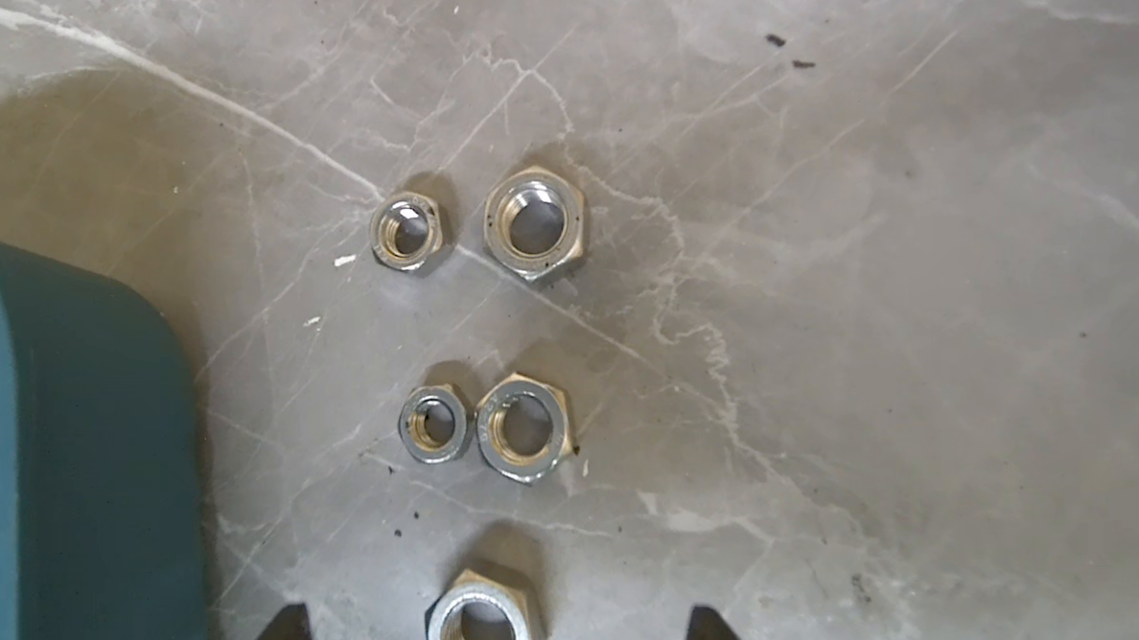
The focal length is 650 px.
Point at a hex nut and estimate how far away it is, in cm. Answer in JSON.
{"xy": [425, 443], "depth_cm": 15.7}
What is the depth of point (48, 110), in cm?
20.9
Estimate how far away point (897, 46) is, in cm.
15.1
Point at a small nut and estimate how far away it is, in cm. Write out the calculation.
Position in the image: (521, 467)
Endpoints: (484, 459), (565, 393)
Span in pixels = sqrt((565 - 484)^2 + (459 - 393)^2) = 104 px
Actual span: about 2.3 cm
Depth = focal length * actual span / span in pixels = 650 * 2.3 / 104 = 14.4 cm
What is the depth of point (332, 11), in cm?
19.0
